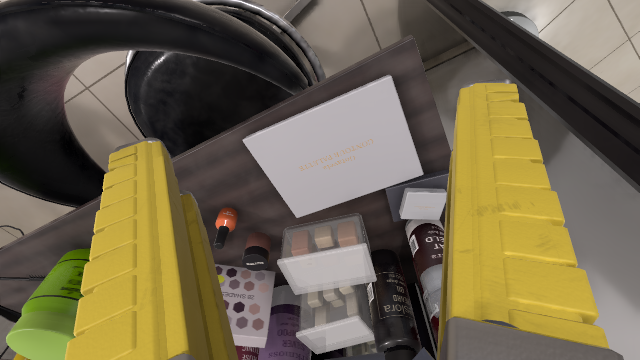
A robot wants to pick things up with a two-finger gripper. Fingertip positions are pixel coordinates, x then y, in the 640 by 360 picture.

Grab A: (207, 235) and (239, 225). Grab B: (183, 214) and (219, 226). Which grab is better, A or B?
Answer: A

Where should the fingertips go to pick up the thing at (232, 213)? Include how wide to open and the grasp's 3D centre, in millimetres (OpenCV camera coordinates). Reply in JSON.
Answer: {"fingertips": [[206, 223], [241, 234]], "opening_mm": 54, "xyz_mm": [-147, 75, 488]}

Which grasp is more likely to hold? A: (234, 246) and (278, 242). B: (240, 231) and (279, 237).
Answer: A

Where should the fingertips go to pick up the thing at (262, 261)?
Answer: [[238, 245], [276, 251]]

